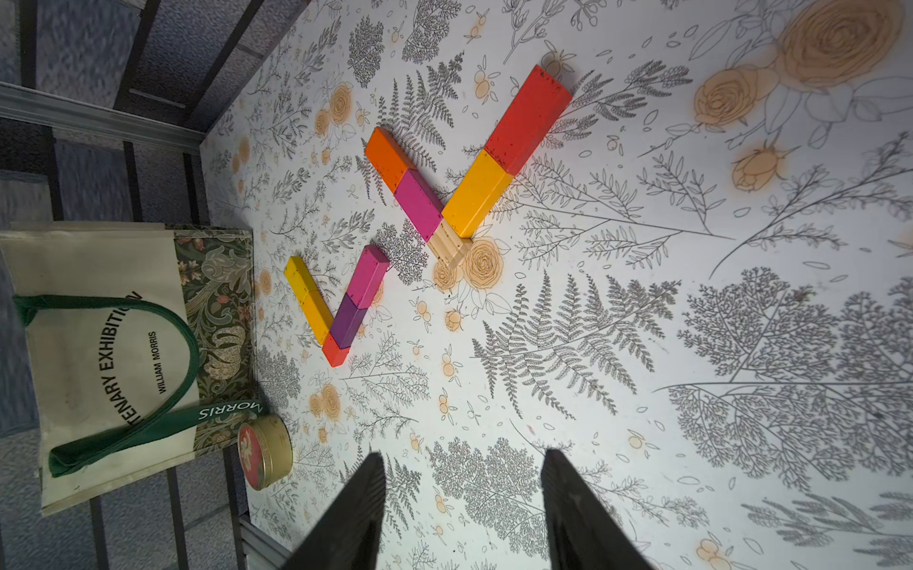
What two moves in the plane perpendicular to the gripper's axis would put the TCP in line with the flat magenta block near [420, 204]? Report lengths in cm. 3.8 cm left, then 2.2 cm up
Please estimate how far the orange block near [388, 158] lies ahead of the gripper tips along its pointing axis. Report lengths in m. 0.260 m
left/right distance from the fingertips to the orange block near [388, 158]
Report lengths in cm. 7.1 cm left
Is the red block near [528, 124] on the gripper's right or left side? Right
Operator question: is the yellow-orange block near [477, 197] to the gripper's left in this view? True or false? False
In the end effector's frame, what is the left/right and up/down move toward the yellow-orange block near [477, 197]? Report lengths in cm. 1.1 cm right, then 3.4 cm up
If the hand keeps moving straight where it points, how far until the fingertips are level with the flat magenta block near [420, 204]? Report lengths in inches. 8.8 in
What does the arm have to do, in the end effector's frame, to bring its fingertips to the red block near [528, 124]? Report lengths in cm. 4.5 cm right, then 8.3 cm up, then 18.4 cm forward
